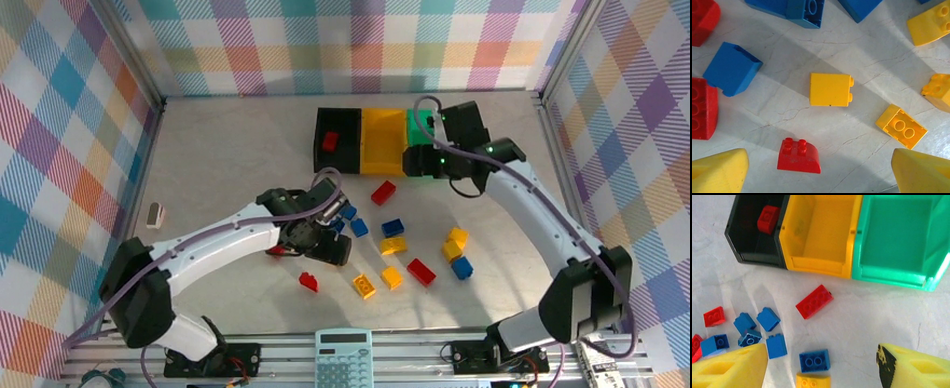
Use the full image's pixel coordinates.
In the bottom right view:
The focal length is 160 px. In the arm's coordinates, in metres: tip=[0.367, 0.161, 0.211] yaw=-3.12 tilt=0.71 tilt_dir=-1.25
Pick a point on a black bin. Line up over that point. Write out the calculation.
Black bin: pixel (752, 257)
Spot straight below the gripper: (849, 334)
Offset right in the image ~ -0.182 m
Offset up in the image ~ 0.153 m
Image right, in the arm's axes = (cos(yaw), sin(yaw)) = (cos(-3.12), sin(-3.12)) = (-1.000, -0.022)
Image up, in the arm's axes = (-sin(yaw), cos(yaw)) = (0.022, -1.000)
Move = offset right * image right + offset up * image up = -0.182 * (-1.000, -0.022) + 0.153 * (0.022, -1.000) = (0.185, -0.149) m
Goal = tip + move = (0.367, 0.161) + (0.185, -0.149) = (0.552, 0.012) m
Distance to move = sqrt(0.185**2 + (-0.149)**2) = 0.238 m
Lined up before moving (within 0.02 m)? 0.238 >= 0.02, so no
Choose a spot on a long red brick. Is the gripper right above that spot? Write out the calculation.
Long red brick: pixel (814, 301)
Spot straight below the gripper: (849, 334)
Offset right in the image ~ -0.057 m
Offset up in the image ~ 0.059 m
Image right, in the arm's axes = (cos(yaw), sin(yaw)) = (cos(-3.12), sin(-3.12)) = (-1.000, -0.022)
Image up, in the arm's axes = (-sin(yaw), cos(yaw)) = (0.022, -1.000)
Move = offset right * image right + offset up * image up = -0.057 * (-1.000, -0.022) + 0.059 * (0.022, -1.000) = (0.058, -0.058) m
Goal = tip + move = (0.367, 0.161) + (0.058, -0.058) = (0.425, 0.103) m
Distance to move = sqrt(0.058**2 + (-0.058)**2) = 0.082 m
Lined up (within 0.02 m)? 0.082 >= 0.02, so no
